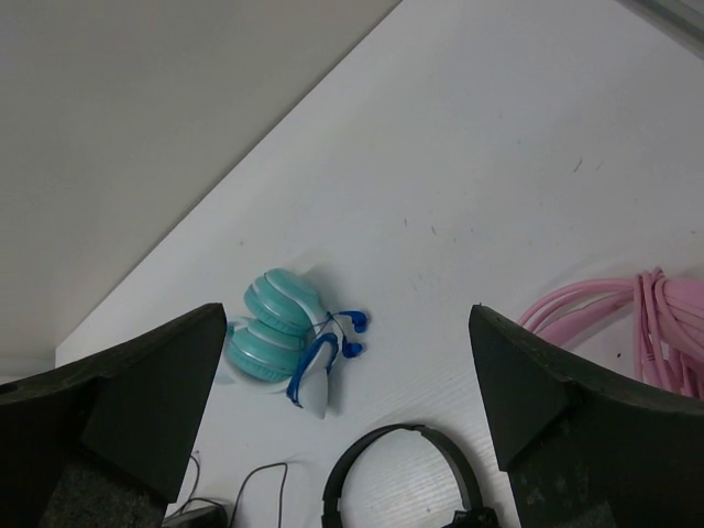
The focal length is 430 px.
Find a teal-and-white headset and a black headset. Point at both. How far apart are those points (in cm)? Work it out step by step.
Teal-and-white headset: at (279, 351), depth ≈ 45.8 cm
Black headset: at (470, 490), depth ≈ 34.5 cm
Gap across the image ≈ 19.6 cm
Depth gap = 45.8 - 34.5 = 11.3 cm
Straight-line distance = √(gap across the image² + depth gap²) = √(19.6² + 11.3²) = 22.6 cm
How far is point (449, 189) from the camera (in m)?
0.461
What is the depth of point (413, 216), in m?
0.478
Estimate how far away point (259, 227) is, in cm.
62.8
